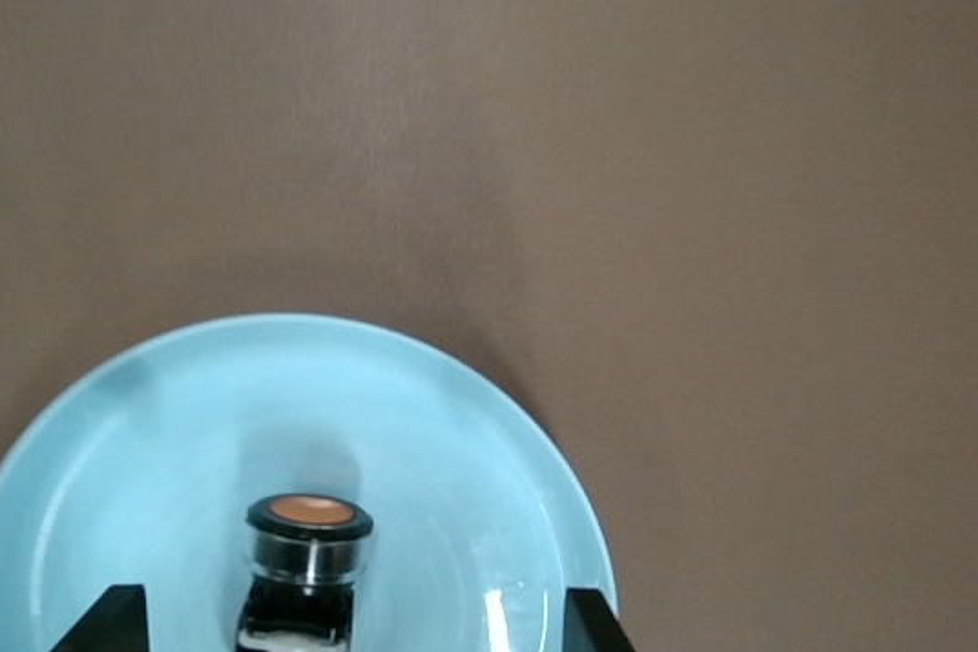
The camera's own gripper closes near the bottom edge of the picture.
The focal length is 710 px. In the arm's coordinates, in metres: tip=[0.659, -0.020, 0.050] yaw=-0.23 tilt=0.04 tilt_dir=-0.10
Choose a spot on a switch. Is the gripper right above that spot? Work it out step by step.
Switch: at (294, 629)
Going straight down, the gripper lands at: (357, 582)
Error right in the picture ≈ -0.017 m
Error up in the picture ≈ -0.009 m
Picture right, in the arm's axes = (cos(yaw), sin(yaw)) = (cos(-0.23), sin(-0.23)) = (0.974, -0.228)
Picture up, in the arm's axes = (-sin(yaw), cos(yaw)) = (0.228, 0.974)
Move = error right × picture right + error up × picture up = -0.017 × (0.974, -0.228) + (-0.009) × (0.228, 0.974) = (-0.019, -0.005) m
Target = tip + move = (0.659, -0.020) + (-0.019, -0.005) = (0.640, -0.025) m
Length of the move = √((-0.019)² + (-0.005)²) = 0.01965 m
Lined up (within 0.02 m)? 0.01965 < 0.02, so yes
